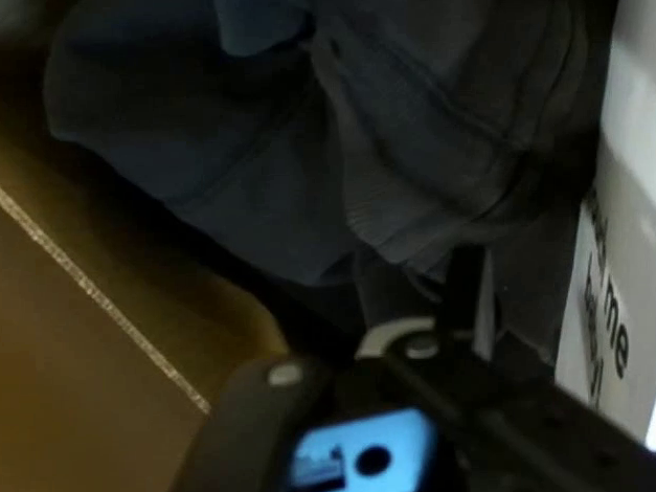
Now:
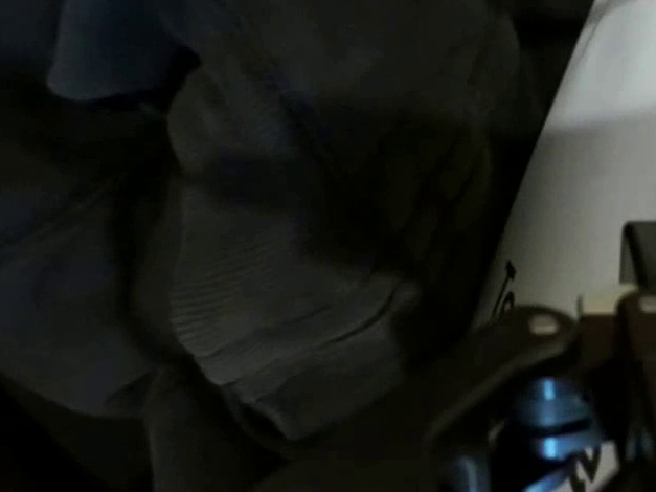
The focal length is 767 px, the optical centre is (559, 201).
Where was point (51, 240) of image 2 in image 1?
[253, 166]
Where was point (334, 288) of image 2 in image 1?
[462, 180]
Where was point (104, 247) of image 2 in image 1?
[292, 165]
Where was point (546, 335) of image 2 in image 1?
on the gripper
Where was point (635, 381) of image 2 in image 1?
on the gripper
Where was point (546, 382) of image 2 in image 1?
on the gripper
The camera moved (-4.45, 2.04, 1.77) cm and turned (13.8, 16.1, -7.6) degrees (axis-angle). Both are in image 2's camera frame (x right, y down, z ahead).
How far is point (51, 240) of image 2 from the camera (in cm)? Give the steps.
Same point in image 1: (253, 166)
Lens distortion: small
With the camera's turn undone = (253, 166) rotated by (-13.8, -16.1, 7.6) degrees = (-48, 299)
Parallax in x = -48 − 51 = -99 px
Pixels from centre = -48 − 559 = -607 px
Depth = (focal length × move right − pixels from centre × move ahead) / parallax = (767 × (-4.45) − (-607) × 1.77) / (-99) = (-3413.15 − (-1074.39)) / (-99) = -2338.76 / (-99) = 23.6 cm
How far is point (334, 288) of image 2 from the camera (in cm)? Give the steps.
Same point in image 1: (462, 180)
Lens distortion: small
With the camera's turn undone = (462, 180) rotated by (-13.8, -16.1, 7.6) degrees = (214, 344)
Parallax in x = 214 − 334 = -120 px
Pixels from centre = 214 − 559 = -345 px
Depth = (focal length × move right − pixels from centre × move ahead) / parallax = (767 × (-4.45) − (-345) × 1.77) / (-120) = (-3413.15 − (-610.65)) / (-120) = -2802.5 / (-120) = 23.4 cm
